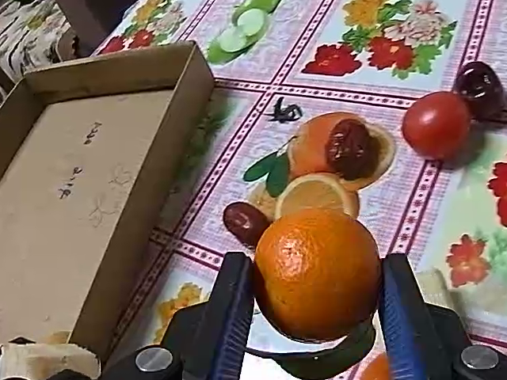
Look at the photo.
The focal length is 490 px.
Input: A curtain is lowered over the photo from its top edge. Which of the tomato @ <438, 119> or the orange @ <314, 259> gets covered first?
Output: the tomato
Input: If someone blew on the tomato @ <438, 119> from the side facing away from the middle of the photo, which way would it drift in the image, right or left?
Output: left
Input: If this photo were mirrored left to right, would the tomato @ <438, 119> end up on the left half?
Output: yes
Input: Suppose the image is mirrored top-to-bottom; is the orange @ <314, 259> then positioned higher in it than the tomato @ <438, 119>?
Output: yes
